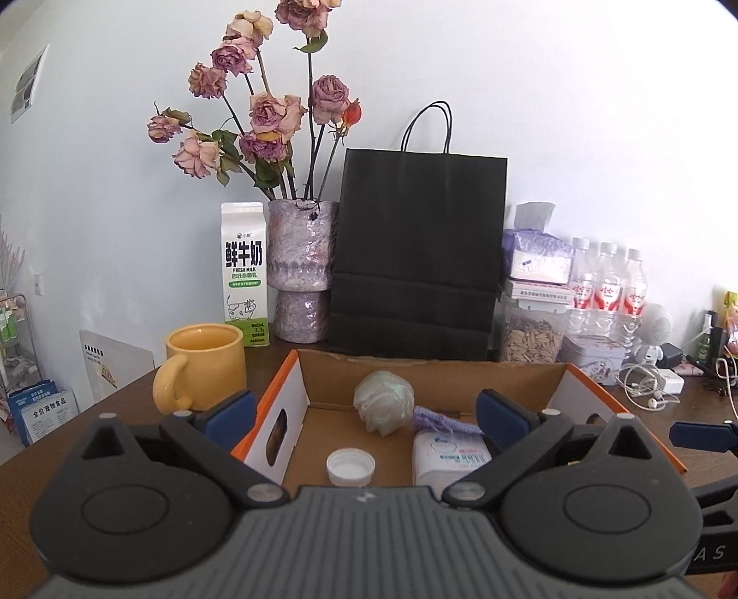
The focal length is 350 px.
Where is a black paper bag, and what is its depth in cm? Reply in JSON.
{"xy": [418, 249], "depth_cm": 50.2}
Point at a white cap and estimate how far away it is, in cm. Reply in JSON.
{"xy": [349, 466], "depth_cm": 26.4}
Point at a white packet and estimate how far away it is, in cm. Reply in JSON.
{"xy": [450, 461], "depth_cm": 23.5}
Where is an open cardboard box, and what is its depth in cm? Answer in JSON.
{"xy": [434, 376], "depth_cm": 36.4}
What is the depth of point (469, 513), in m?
0.05
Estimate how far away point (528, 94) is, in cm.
49.2
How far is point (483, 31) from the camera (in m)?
0.47
